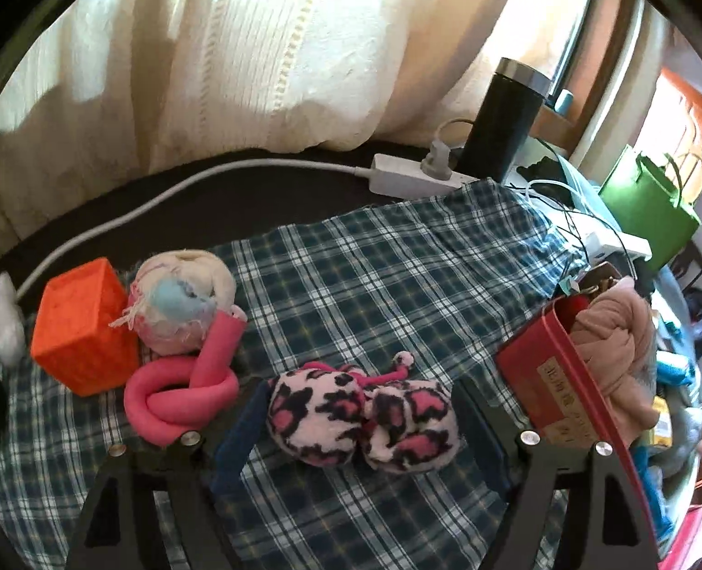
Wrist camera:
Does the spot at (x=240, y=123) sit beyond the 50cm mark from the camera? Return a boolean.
false
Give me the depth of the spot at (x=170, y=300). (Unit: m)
0.107m
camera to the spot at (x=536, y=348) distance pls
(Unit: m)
0.135m
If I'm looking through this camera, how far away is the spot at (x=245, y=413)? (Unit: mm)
84mm
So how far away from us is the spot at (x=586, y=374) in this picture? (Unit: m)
0.102m
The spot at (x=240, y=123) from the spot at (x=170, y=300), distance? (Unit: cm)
19.7cm
